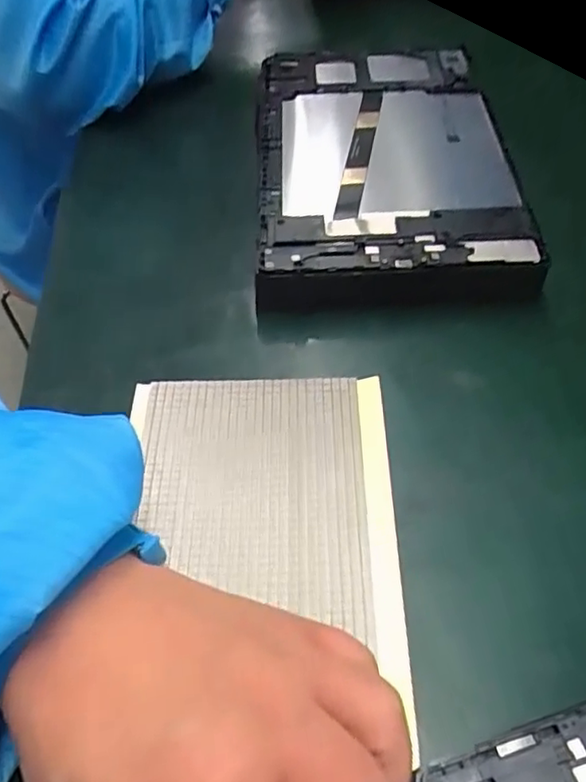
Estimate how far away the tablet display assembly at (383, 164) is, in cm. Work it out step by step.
Opposite edges: (257, 256), (549, 257)
Real span ≈ 18.9 cm
Span in pixels = sqrt((549 - 257)^2 + (257 - 256)^2) = 292 px
Focal length ≈ 620 px
Distance from the camera = focal length * real span / span in pixels = 620 * 18.9 / 292 = 40.1 cm
